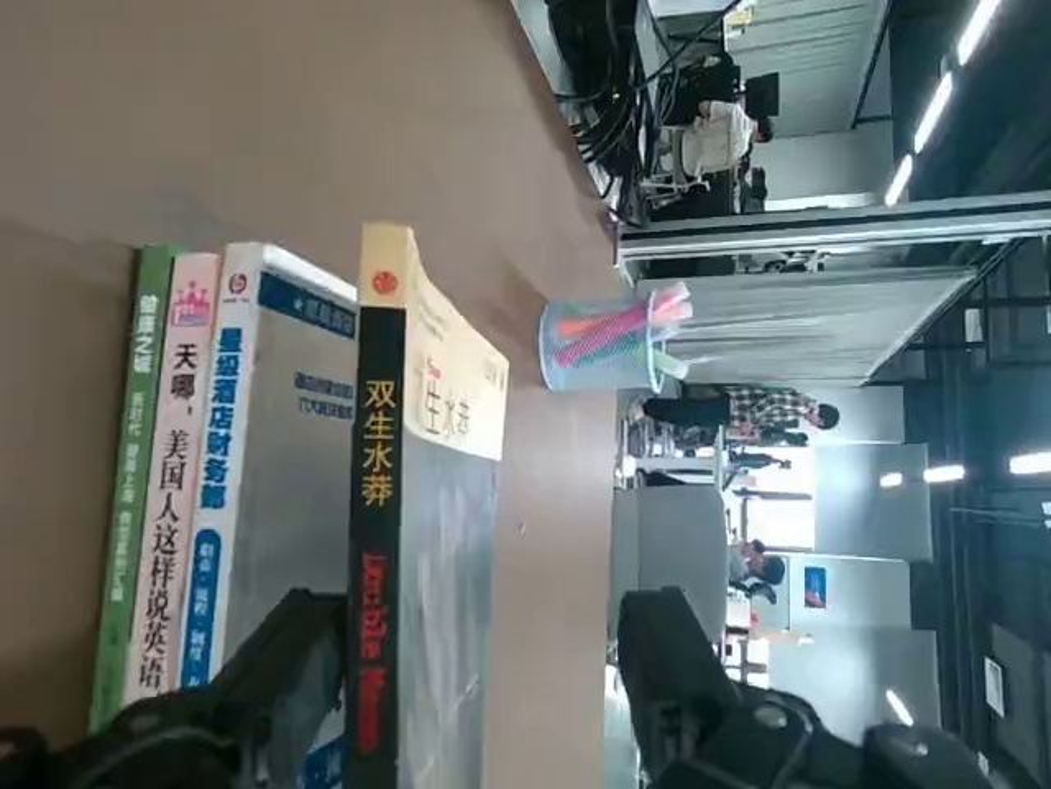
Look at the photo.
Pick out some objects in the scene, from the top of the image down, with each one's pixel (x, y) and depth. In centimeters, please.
1. black computer monitor: [761, 92]; 552.8 cm
2. green book: [155, 263]; 18.5 cm
3. white and blue book: [271, 516]; 17.9 cm
4. pink book: [151, 666]; 16.7 cm

